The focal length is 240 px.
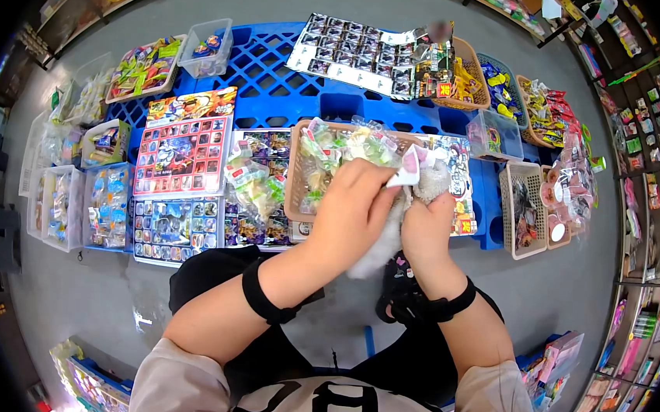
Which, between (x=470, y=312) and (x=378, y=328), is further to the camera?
(x=378, y=328)

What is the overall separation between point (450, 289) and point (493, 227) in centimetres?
66.6

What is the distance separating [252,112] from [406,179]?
23.21 inches

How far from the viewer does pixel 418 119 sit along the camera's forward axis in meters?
0.70

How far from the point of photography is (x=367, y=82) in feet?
2.27

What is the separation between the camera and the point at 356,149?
549 mm

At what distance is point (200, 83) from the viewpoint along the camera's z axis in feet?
2.08

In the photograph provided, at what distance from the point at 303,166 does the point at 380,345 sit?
616 millimetres

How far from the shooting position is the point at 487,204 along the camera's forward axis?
2.266 ft

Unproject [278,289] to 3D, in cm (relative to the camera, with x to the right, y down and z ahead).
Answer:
(-5.2, 8.4, 22.7)

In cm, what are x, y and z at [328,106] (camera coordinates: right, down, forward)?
(-0.8, -32.7, 73.8)

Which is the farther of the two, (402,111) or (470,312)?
(402,111)

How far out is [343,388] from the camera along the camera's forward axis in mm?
223

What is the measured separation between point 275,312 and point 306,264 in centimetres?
6.5

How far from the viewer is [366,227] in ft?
0.71

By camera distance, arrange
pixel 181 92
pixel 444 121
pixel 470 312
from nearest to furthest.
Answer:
pixel 470 312, pixel 181 92, pixel 444 121

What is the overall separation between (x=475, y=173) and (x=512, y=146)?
0.838ft

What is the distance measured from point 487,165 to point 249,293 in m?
0.83

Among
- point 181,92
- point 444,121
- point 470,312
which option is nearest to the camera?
point 470,312

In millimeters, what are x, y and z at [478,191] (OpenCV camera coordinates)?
(498, -49, 691)

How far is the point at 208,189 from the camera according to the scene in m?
0.58

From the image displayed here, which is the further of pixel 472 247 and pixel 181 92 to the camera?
pixel 472 247

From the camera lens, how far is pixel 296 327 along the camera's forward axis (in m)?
0.71
